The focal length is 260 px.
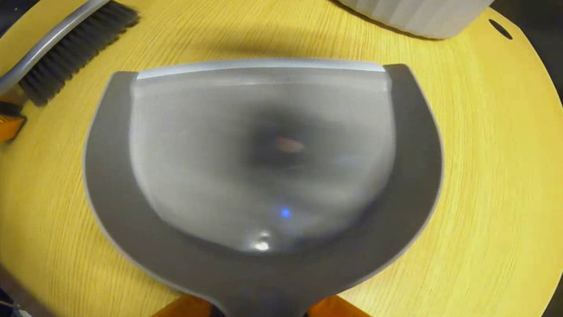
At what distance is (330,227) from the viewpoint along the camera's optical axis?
0.151 metres

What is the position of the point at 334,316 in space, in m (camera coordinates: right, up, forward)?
(0.027, -0.081, 0.092)

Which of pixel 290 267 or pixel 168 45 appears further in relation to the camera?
pixel 168 45

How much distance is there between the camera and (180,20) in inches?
7.73

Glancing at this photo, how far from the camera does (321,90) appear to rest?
175 mm

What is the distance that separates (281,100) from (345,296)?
0.154 meters

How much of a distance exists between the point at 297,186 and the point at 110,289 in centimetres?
15.7

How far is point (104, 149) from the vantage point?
133 millimetres

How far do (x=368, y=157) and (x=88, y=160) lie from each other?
0.596 ft

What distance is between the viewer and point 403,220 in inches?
4.98

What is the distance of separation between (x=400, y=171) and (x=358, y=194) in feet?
0.111

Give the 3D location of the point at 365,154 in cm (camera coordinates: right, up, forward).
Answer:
(5.8, 0.4, 16.7)

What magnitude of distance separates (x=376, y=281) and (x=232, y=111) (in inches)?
6.36

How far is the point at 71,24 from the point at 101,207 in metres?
0.192

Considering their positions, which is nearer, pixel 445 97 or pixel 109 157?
pixel 109 157

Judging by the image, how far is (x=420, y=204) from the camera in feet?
0.409

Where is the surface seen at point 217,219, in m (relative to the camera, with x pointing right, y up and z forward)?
(-0.040, -0.043, 0.150)

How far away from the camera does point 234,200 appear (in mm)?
155

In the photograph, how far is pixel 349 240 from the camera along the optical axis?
0.144m

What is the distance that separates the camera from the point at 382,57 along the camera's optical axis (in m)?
0.201
